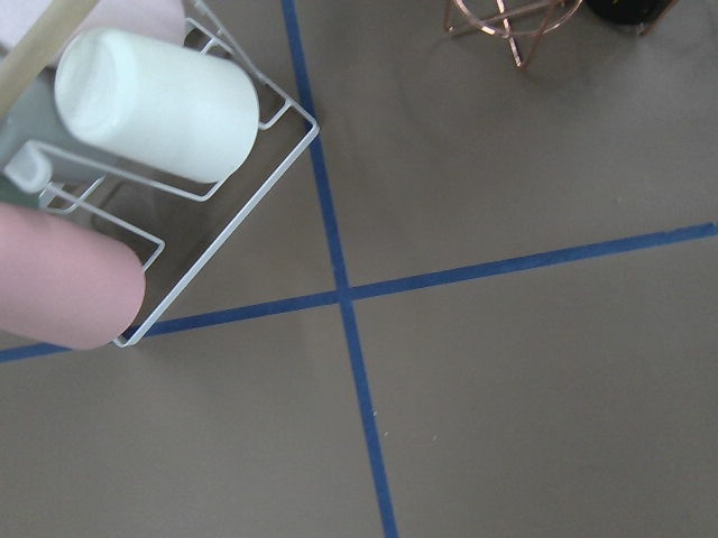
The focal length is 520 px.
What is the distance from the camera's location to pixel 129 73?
24.6 centimetres

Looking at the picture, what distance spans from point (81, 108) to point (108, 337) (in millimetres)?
147

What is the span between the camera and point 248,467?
1.284 feet

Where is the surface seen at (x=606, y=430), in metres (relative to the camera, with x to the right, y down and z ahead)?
(0.174, 0.112, 0.367)

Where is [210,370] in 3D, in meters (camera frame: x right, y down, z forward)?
(-0.113, 0.075, 0.396)

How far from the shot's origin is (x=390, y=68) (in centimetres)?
39.0

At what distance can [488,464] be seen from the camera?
374 mm

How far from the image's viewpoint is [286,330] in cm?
39.2

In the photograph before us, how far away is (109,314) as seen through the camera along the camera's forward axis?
31.8cm

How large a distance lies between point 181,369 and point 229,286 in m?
0.07

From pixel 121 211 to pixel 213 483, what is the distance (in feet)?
0.72

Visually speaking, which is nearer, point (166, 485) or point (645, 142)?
point (645, 142)

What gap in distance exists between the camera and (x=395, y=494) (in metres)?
0.38

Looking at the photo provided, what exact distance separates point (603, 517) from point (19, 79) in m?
0.44

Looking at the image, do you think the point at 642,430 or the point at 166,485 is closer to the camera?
the point at 642,430

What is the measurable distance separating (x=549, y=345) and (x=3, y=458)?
0.43m

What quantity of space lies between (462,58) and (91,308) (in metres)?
0.30

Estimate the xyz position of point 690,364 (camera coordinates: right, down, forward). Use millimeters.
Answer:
(230, 65, 362)

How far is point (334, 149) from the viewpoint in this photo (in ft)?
1.29

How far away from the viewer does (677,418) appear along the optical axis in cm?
36.2
